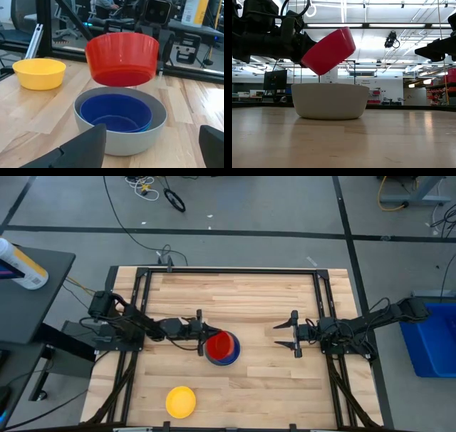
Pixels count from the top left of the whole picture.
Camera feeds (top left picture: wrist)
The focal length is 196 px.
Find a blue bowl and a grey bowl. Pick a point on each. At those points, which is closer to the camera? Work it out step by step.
Blue bowl: pixel (116, 114), depth ≈ 38.3 cm
Grey bowl: pixel (121, 138), depth ≈ 27.8 cm
Depths: 27.8 < 38.3
Closer: grey bowl
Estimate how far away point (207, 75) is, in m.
0.734
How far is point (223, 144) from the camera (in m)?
0.081
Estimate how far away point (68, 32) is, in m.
4.336
